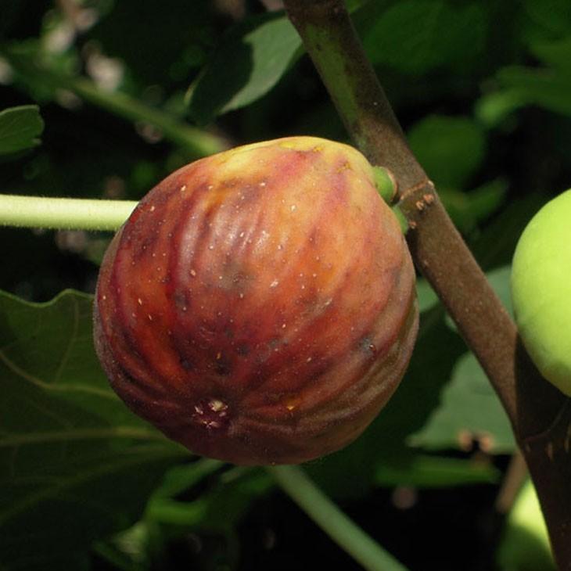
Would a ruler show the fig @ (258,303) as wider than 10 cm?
no

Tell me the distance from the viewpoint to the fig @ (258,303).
around 25.0 cm

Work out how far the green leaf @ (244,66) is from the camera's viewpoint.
around 33.2 cm

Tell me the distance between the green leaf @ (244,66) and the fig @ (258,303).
around 9.2 cm

